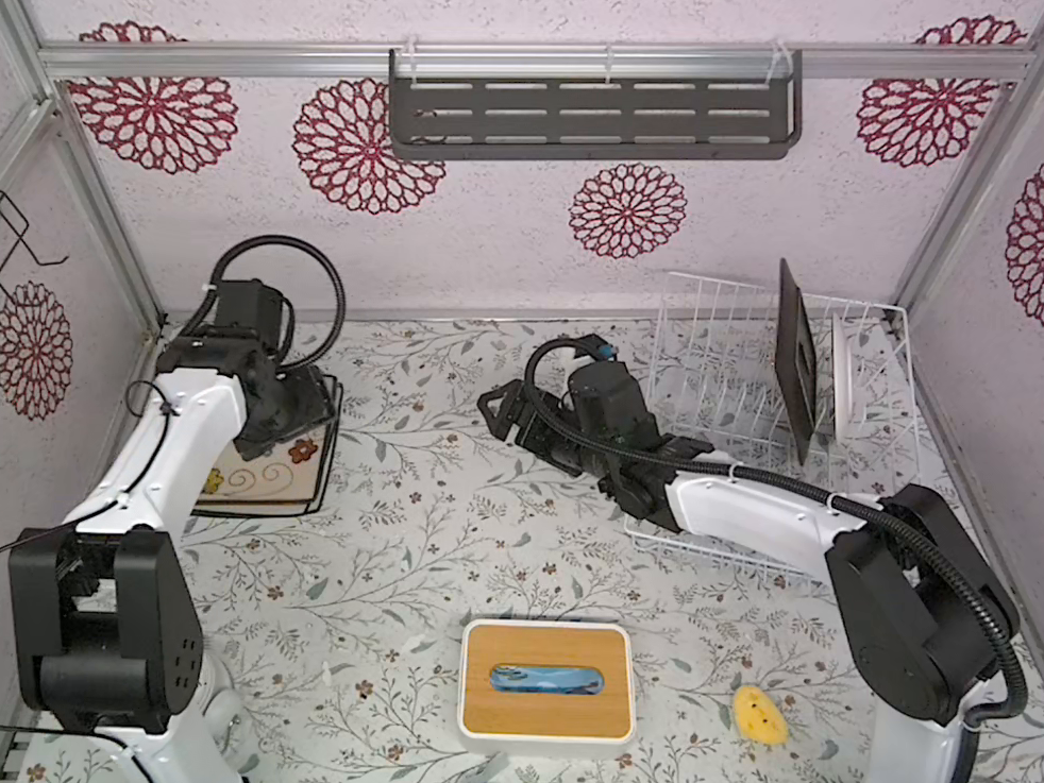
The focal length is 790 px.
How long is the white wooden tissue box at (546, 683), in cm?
18.5
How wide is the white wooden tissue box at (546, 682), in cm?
12.6
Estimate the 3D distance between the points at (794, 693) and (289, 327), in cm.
67.0
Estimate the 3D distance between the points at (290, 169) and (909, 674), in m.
0.920
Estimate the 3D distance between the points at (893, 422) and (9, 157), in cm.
117.2
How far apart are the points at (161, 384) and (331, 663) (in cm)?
42.7
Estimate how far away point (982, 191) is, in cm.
107.6
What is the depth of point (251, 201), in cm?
111.4
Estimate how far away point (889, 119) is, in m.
1.035
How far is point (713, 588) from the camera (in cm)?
95.3
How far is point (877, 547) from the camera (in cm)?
50.9
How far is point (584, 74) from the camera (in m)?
0.942
